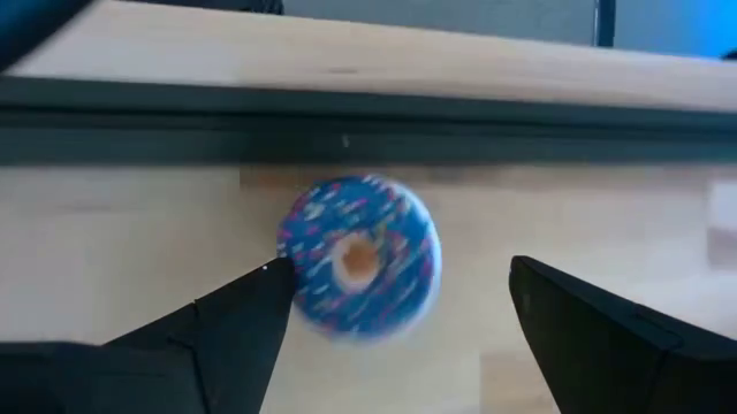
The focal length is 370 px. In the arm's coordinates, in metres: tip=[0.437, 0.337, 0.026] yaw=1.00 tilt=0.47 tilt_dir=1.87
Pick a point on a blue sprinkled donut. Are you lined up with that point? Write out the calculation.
Blue sprinkled donut: at (357, 239)
Where the gripper would land: (405, 275)
Error right in the image ≈ -0.014 m
Error up in the image ≈ 0.011 m
Image right, in the arm's axes = (cos(yaw), sin(yaw)) = (cos(1.00), sin(1.00)) = (0.540, 0.841)
Image up, in the arm's axes = (-sin(yaw), cos(yaw)) = (-0.841, 0.540)
Move = error right * image right + error up * image up = -0.014 * (0.540, 0.841) + 0.011 * (-0.841, 0.540) = (-0.017, -0.006) m
New position = tip + move = (0.437, 0.337) + (-0.017, -0.006) = (0.420, 0.331) m
Length of the move = sqrt((-0.017)^2 + (-0.006)^2) = 0.018 m
Lined up (within 0.02 m)? 0.018 < 0.02, so yes
